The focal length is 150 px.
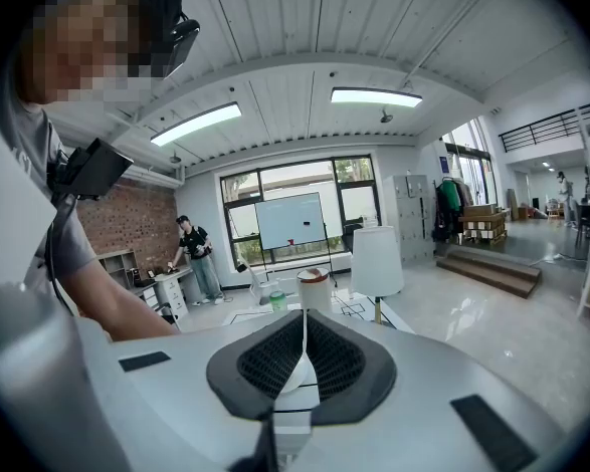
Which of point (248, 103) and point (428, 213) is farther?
point (428, 213)

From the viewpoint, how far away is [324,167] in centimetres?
320.3

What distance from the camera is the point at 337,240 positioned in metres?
3.328

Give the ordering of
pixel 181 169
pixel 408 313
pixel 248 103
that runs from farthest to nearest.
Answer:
pixel 181 169, pixel 248 103, pixel 408 313

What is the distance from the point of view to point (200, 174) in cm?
303.6

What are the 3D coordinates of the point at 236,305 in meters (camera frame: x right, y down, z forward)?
(-1.053, 1.247, 2.516)

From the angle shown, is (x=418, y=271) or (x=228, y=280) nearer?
(x=418, y=271)

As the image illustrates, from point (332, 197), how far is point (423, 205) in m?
1.977

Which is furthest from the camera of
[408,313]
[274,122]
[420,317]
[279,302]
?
[274,122]

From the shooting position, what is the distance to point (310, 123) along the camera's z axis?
224.7cm

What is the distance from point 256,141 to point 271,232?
5.864 ft

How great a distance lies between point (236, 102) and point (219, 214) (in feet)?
7.663

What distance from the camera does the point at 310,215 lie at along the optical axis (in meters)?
2.696

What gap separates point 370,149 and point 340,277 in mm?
2904

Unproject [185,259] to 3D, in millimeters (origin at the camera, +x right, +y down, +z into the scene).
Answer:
(-2552, 546, 3130)

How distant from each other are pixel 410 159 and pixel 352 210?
2.013 metres

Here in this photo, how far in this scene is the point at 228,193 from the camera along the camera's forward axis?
3321mm

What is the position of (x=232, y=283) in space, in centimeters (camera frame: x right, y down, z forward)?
(-141.5, 107.6, 325.2)

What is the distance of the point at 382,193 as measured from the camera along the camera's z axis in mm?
2953

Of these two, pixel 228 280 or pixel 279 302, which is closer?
pixel 279 302

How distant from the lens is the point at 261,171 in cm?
325.8

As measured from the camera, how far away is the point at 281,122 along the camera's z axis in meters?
2.143

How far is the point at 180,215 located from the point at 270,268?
8.063 ft
